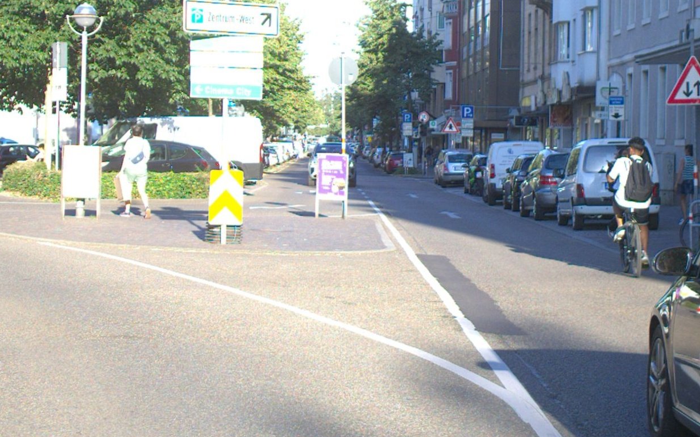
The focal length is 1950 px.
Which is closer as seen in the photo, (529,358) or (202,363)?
(202,363)

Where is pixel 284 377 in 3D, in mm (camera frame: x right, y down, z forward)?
(-427, 1032, 12735)

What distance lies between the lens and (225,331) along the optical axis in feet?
51.7

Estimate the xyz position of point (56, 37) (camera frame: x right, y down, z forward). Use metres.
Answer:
(-7.41, -4.54, 48.84)

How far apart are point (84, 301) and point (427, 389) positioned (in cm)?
688

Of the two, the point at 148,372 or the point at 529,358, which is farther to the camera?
the point at 529,358

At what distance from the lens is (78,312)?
17.1m

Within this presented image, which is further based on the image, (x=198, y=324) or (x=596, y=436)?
(x=198, y=324)

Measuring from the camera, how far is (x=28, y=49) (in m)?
48.4

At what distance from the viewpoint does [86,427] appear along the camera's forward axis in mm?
10496

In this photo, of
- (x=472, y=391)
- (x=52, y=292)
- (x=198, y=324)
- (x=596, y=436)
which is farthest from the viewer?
(x=52, y=292)

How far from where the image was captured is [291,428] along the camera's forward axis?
413 inches

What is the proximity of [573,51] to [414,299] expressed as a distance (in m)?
57.9

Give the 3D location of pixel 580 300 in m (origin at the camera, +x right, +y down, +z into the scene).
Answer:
(2.36, 0.83, 20.06)

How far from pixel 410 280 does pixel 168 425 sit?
11485 mm

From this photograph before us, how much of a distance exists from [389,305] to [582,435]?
7.93 m

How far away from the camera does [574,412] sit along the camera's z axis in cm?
1136

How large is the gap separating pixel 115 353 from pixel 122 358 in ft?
0.94

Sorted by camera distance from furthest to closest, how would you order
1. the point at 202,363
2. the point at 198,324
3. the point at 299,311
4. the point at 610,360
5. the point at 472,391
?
the point at 299,311 > the point at 198,324 > the point at 610,360 > the point at 202,363 > the point at 472,391

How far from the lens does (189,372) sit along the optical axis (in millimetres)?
13032

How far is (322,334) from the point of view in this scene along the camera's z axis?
50.8ft

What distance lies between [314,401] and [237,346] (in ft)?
9.82

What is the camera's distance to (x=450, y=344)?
15.0 metres
